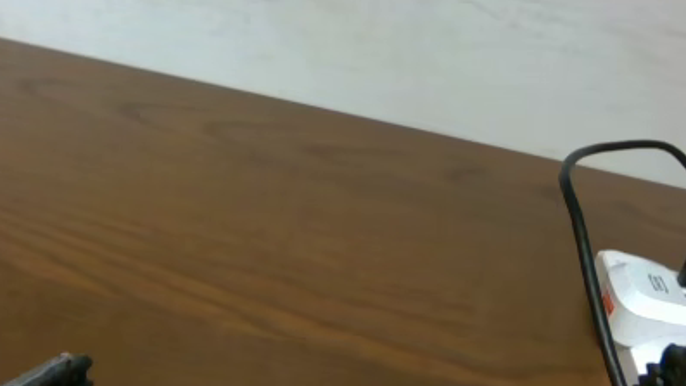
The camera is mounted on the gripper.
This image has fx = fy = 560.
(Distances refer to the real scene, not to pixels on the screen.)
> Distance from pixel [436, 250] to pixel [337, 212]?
about 8.4 centimeters
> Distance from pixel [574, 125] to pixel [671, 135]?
about 9.8 centimeters
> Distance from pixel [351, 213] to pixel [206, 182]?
about 12.2 centimeters
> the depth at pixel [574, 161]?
about 57.7 centimeters
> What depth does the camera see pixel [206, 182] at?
about 46.2 centimeters
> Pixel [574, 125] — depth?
about 59.0 centimeters
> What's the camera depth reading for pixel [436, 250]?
about 41.7 centimeters
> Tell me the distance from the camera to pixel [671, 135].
about 57.4 centimeters
